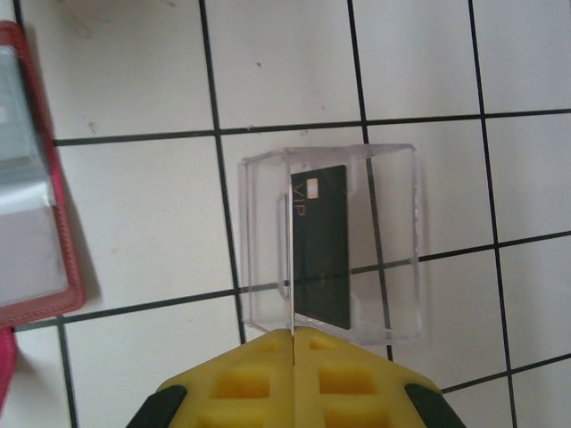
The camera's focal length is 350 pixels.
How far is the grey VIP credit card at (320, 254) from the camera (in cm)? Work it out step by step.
True size ≈ 8.3 cm
Edge pixels: (319, 169), (322, 321)
Apparent size = √((322 - 319)² + (321 - 169)²) = 152 px
Distance = focal length × true size / apparent size = 350 × 8.3 / 152 = 19.1 cm
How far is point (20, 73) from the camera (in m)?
0.19
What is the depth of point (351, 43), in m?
0.24
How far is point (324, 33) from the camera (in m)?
0.23
